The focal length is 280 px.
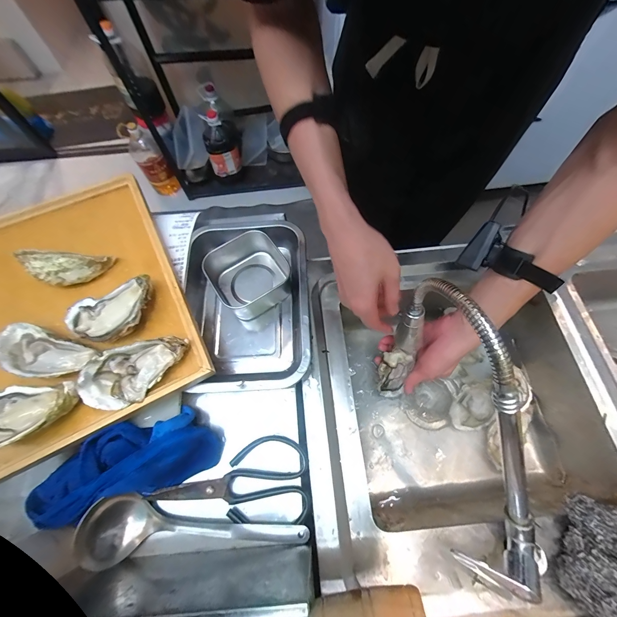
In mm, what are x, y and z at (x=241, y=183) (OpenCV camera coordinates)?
(-364, -678, 1509)

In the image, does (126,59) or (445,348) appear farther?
(126,59)

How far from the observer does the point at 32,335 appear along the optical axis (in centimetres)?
34.3

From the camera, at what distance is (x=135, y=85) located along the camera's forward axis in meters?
1.15

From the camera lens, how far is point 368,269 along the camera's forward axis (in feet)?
1.04

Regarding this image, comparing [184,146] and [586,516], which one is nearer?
[586,516]

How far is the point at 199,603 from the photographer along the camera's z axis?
0.27 m

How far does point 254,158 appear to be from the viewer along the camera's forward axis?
1511mm

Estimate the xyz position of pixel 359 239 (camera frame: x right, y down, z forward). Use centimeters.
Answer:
(5.7, -7.7, 30.8)

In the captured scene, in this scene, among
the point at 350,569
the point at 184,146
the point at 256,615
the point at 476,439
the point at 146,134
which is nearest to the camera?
the point at 256,615

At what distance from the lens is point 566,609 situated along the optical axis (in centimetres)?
29.0

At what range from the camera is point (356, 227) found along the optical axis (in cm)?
30.7

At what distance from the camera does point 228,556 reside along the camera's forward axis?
1.009ft

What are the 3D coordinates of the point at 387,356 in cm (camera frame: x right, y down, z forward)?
(13.4, 8.2, 47.5)

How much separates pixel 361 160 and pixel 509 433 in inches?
19.17

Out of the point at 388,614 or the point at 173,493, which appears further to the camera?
the point at 173,493

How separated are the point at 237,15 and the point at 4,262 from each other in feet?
4.76

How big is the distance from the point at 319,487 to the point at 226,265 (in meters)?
0.34

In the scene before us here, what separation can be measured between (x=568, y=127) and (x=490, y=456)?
3.408 ft

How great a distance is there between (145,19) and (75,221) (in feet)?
4.38

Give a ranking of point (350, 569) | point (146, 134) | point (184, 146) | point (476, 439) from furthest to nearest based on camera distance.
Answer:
point (184, 146)
point (146, 134)
point (476, 439)
point (350, 569)

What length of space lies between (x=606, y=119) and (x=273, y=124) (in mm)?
1568

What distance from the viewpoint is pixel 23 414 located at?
299 mm
